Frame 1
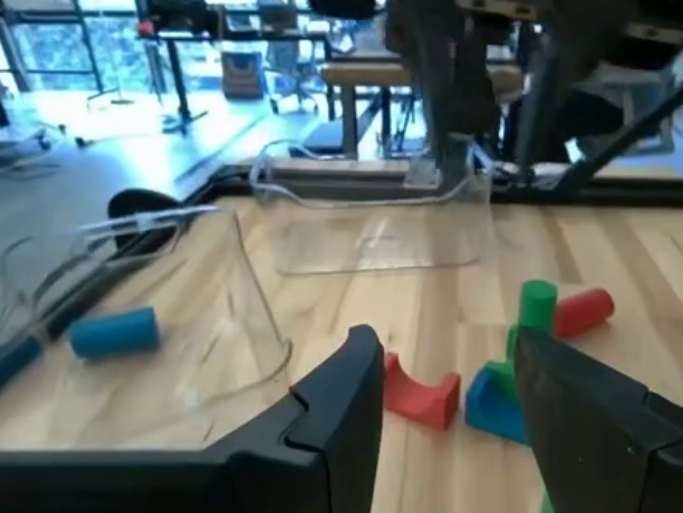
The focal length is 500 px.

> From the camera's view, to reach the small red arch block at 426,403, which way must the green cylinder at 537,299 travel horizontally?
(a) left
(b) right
a
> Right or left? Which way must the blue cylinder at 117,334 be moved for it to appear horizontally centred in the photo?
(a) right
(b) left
a
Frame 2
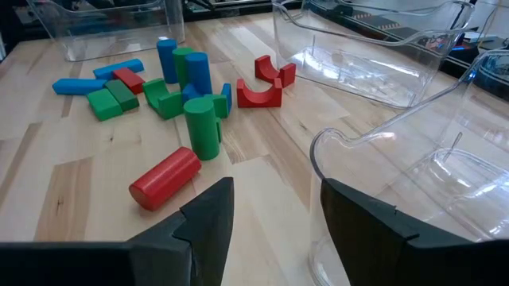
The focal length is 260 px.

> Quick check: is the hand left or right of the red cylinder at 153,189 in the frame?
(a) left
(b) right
b
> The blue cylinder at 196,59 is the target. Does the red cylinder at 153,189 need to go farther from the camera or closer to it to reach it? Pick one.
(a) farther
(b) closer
a
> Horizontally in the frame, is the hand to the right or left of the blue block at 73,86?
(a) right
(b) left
a
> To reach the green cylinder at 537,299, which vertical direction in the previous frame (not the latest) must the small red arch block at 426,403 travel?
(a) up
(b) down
a
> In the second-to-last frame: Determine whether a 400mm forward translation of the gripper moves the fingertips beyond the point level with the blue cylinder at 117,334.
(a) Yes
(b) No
a
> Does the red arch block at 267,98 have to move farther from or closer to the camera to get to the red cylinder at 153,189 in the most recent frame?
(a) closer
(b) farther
a
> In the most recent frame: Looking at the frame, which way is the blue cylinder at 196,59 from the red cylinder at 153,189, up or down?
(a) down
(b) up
b
